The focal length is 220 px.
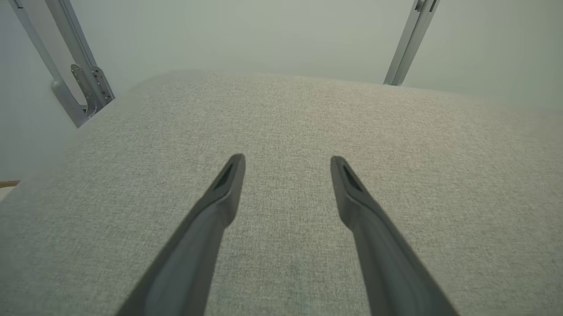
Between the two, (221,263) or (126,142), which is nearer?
(221,263)

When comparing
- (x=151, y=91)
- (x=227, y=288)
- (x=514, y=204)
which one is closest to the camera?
(x=227, y=288)

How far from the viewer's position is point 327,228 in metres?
0.172

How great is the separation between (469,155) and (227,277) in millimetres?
287

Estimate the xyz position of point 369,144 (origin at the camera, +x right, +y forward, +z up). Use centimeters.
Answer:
(10.1, 24.6, 0.7)

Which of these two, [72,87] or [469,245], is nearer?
[469,245]

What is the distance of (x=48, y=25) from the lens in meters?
0.487

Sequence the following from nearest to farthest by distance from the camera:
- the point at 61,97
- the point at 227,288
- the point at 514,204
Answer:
the point at 227,288 → the point at 514,204 → the point at 61,97

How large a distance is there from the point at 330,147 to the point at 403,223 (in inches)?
3.94

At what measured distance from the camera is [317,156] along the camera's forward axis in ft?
0.746

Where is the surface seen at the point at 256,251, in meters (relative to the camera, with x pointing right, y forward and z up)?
(-0.018, 0.156, -0.073)

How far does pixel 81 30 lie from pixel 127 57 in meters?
0.122

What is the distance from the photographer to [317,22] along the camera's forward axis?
1.803ft

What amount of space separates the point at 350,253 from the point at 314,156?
100mm

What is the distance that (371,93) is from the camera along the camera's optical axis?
0.353m

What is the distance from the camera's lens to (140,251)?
0.151m

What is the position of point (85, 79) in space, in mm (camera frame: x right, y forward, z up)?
(-580, 617, 213)

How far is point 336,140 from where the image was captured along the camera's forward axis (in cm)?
24.8

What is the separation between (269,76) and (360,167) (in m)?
0.243

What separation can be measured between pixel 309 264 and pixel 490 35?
79.6cm

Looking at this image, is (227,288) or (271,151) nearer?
(227,288)

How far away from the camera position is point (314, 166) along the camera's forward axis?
216 millimetres

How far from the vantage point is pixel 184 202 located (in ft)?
0.591
